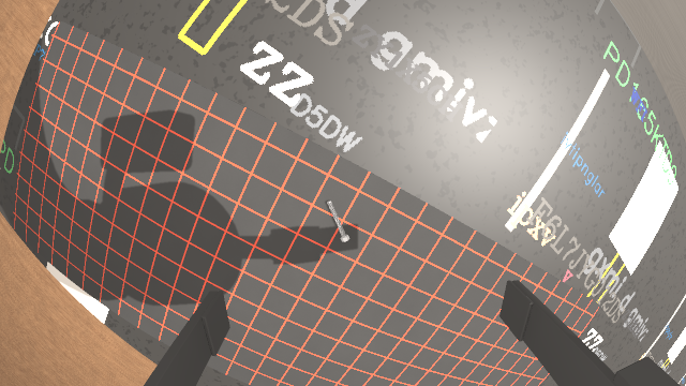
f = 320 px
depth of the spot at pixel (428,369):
230 mm.
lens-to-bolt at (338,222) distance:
194 mm.
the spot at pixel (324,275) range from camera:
206 mm.
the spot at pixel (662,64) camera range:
309 mm.
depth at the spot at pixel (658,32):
271 mm.
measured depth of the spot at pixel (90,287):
203 mm.
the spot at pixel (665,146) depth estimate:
198 mm.
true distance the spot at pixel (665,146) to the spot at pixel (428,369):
324 mm.
